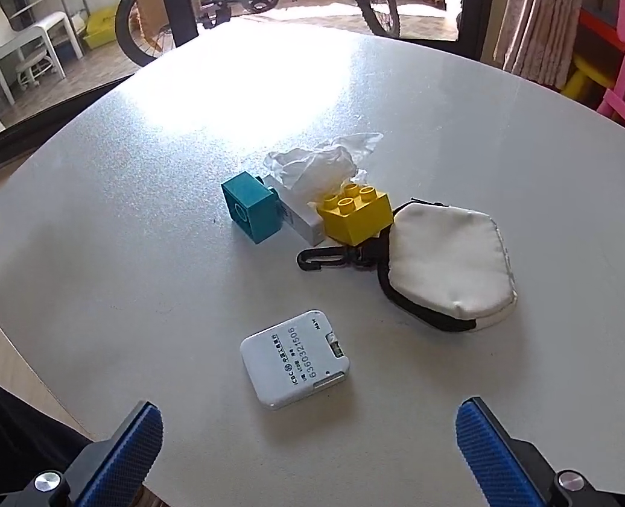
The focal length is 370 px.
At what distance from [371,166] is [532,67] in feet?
4.017

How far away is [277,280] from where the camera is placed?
21.4cm

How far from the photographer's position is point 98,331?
0.199 meters

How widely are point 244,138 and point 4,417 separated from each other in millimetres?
332

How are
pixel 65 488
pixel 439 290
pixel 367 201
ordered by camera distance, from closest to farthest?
1. pixel 65 488
2. pixel 439 290
3. pixel 367 201

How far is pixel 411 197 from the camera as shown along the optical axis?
0.250 m

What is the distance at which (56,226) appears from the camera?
0.262 meters

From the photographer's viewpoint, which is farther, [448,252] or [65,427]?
[65,427]

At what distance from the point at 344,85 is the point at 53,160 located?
324mm

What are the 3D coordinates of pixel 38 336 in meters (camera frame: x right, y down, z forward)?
(-0.188, 0.050, 0.199)

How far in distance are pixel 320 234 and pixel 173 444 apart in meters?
0.144

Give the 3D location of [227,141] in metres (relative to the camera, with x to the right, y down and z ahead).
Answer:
(-0.071, -0.097, 0.304)

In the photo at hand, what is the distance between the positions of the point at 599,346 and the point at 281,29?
1.824 ft

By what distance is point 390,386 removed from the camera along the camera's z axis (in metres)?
0.171

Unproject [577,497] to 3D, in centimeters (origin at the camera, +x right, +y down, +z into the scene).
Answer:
(5.9, 5.1, 5.2)

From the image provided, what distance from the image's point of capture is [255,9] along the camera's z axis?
4.233ft

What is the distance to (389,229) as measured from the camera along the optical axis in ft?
0.705

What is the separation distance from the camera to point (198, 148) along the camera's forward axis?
0.302 m

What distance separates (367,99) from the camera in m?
0.336

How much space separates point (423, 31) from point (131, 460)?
2069 millimetres

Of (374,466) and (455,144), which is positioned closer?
(374,466)

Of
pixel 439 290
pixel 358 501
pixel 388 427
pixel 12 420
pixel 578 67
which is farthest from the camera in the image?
pixel 578 67
